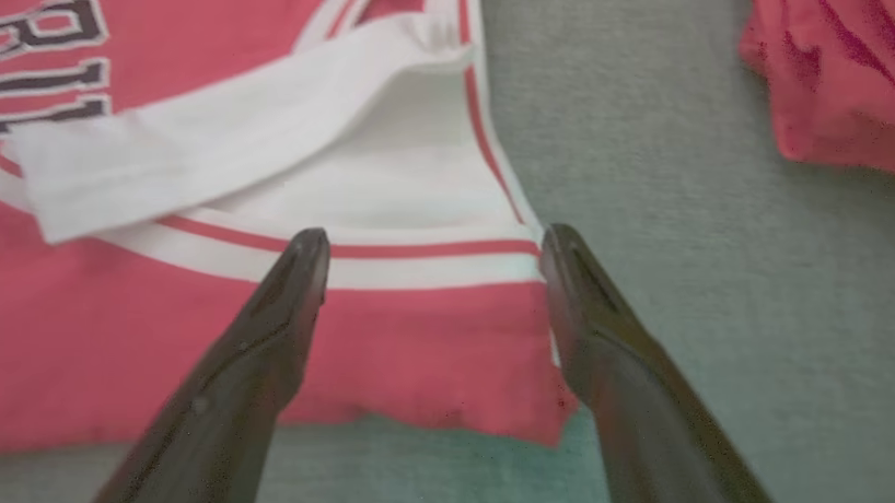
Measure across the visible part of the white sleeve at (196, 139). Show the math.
Actual size: about 13.0 cm
Edges: (26, 190), (471, 58)
Size in the image = sqrt((471 - 26)^2 + (190 - 58)^2) = 464 px
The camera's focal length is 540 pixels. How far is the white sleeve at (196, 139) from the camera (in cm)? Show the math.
Depth = focal length * actual size / size in the image = 540 * 13.0 / 464 = 15.1 cm
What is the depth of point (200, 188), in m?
0.155
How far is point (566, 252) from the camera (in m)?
0.098
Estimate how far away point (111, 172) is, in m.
0.153
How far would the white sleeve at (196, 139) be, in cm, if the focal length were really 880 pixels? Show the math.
Depth = focal length * actual size / size in the image = 880 * 13.0 / 464 = 24.7 cm
